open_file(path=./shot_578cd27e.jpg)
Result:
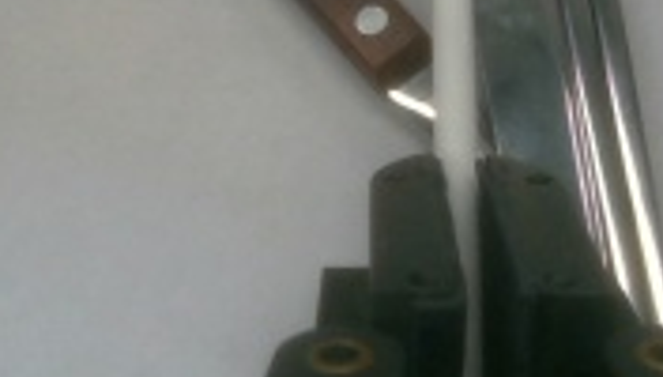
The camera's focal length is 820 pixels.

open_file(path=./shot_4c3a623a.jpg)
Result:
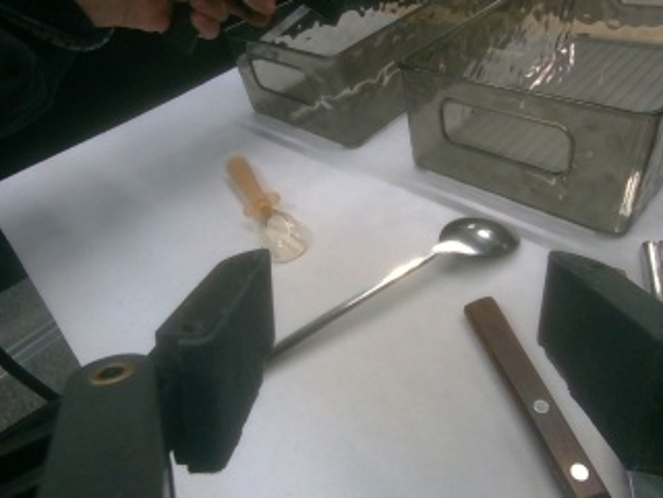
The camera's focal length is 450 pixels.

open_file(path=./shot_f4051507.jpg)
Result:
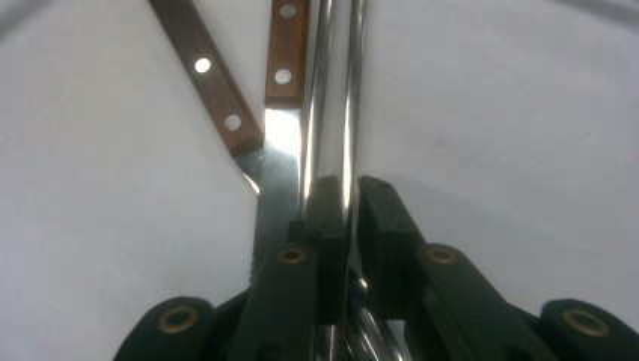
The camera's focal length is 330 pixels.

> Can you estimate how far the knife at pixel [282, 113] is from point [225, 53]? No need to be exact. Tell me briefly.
Estimated: 41 millimetres.
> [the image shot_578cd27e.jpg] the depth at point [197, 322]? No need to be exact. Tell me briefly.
143 millimetres or so.
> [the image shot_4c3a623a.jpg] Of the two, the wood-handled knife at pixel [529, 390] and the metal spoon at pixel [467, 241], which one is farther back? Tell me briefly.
Probably the metal spoon.
